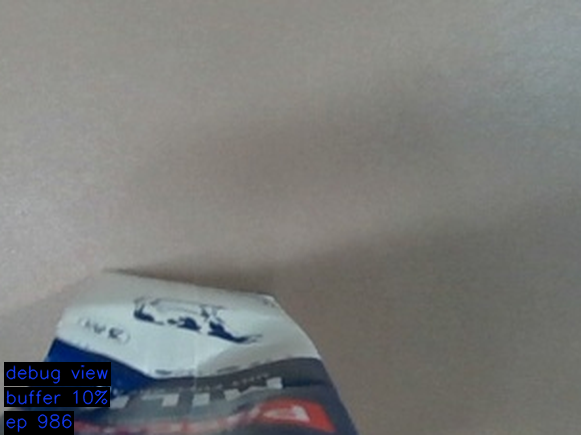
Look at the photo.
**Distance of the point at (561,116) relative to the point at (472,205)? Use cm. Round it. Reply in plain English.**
Around 5 cm, point to point.

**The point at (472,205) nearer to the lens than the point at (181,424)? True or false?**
False

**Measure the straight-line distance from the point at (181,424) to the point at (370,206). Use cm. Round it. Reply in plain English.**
18 cm or so.

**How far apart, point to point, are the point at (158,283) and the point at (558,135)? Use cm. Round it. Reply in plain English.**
It's about 16 cm.

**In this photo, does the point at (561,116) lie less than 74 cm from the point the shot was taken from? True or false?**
True

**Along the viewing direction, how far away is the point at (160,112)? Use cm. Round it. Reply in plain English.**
Close to 28 cm.

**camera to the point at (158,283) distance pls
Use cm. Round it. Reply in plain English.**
Somewhere near 27 cm.

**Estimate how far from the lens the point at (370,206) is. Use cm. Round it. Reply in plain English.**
The camera is 29 cm from the point at (370,206).

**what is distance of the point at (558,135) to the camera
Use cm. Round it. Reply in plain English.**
Roughly 30 cm from the viewpoint.

